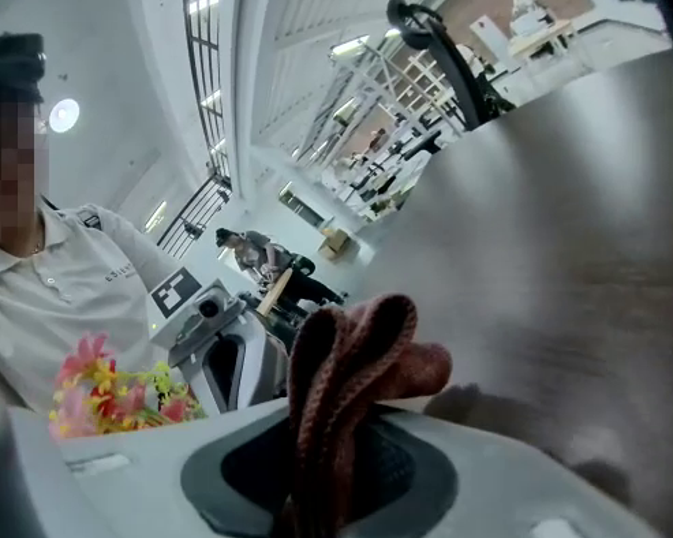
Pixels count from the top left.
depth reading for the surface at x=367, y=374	74 mm
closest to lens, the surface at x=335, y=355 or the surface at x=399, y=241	the surface at x=335, y=355
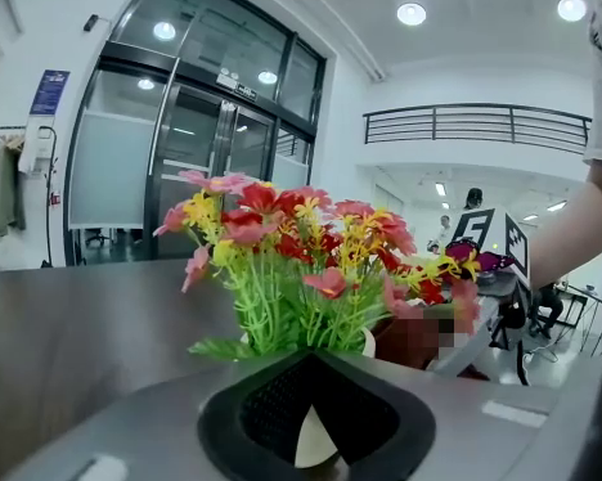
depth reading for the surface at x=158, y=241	2084 mm
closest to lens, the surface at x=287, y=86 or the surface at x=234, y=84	the surface at x=234, y=84
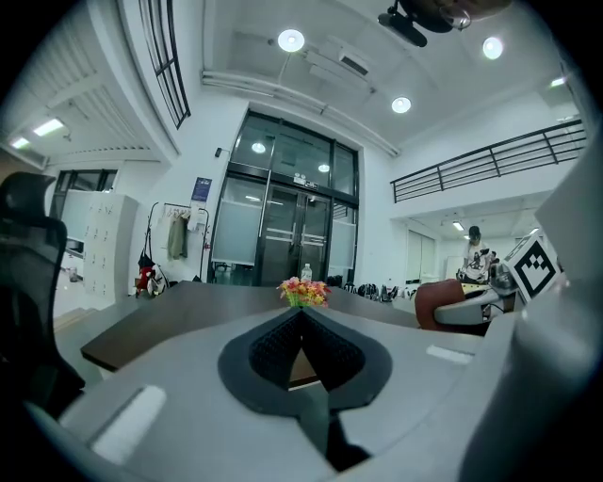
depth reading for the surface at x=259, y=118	3077 mm
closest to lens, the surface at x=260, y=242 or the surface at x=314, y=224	the surface at x=260, y=242
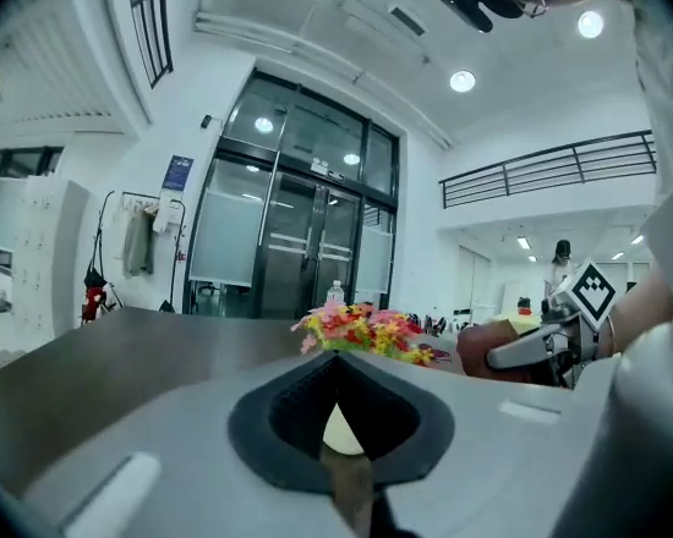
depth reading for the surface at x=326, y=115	3016 mm
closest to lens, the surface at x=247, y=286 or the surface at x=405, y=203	the surface at x=247, y=286
